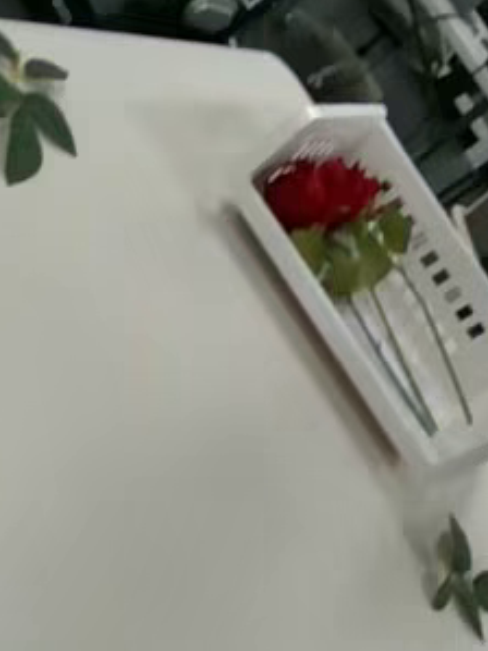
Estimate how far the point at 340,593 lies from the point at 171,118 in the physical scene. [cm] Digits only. 47.9
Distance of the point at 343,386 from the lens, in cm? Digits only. 83.6
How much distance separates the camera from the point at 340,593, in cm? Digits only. 64.9
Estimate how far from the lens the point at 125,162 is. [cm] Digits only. 73.9
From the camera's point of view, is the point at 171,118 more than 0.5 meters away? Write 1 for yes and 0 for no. 1
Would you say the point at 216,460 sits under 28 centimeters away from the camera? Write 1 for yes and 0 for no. 0
